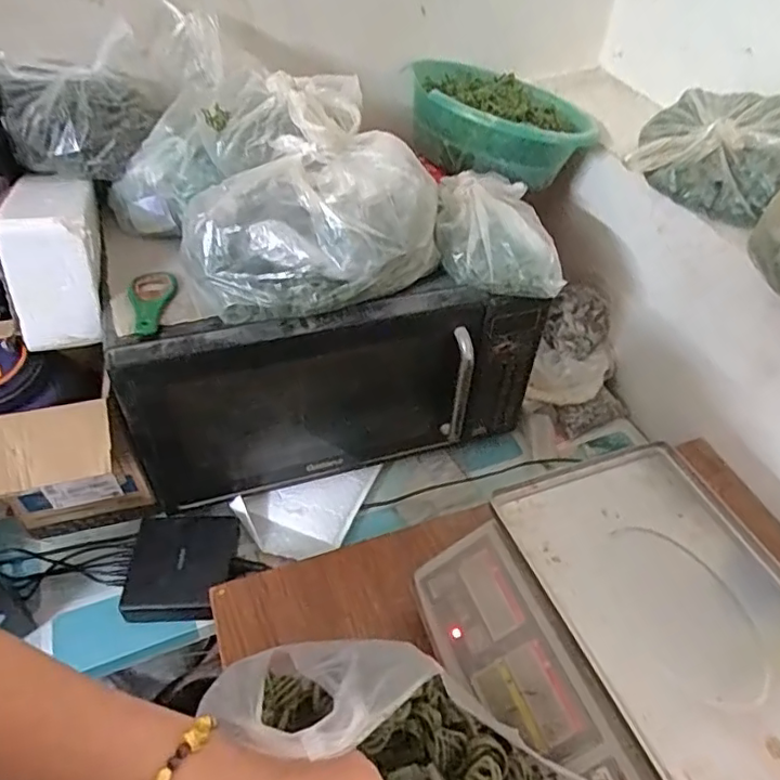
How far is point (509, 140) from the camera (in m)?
0.751
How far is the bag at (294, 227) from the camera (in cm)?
57.3
